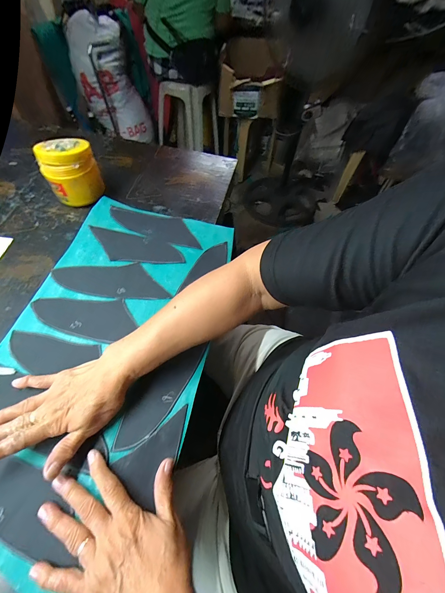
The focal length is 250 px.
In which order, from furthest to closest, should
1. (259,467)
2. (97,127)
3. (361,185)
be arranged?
1. (97,127)
2. (361,185)
3. (259,467)

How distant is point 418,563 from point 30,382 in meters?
0.400

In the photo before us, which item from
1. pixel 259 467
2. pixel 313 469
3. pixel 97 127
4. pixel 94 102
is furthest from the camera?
pixel 97 127

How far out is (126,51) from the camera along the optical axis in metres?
1.718

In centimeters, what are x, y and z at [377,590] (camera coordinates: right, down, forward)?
(8.9, 17.0, 14.4)

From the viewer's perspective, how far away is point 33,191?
0.542 m

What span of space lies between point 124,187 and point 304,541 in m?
0.643

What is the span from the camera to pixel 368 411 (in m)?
0.179

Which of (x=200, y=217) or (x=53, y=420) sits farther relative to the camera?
(x=200, y=217)

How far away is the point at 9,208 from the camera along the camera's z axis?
20.09 inches

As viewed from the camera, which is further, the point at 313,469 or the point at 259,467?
the point at 259,467

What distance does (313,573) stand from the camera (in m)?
0.177

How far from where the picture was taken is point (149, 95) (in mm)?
1973

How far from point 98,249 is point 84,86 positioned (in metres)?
1.850

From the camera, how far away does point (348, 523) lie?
168 millimetres

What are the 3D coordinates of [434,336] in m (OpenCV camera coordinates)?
(0.129, 0.024, 0.152)

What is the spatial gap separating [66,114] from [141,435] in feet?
7.693

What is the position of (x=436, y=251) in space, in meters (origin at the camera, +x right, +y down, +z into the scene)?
(0.130, -0.027, 0.151)

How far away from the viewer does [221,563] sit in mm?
345

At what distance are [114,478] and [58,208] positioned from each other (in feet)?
1.650

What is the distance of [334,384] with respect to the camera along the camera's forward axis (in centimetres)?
20.2

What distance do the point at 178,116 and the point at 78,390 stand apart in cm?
193.4

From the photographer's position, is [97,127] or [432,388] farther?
[97,127]
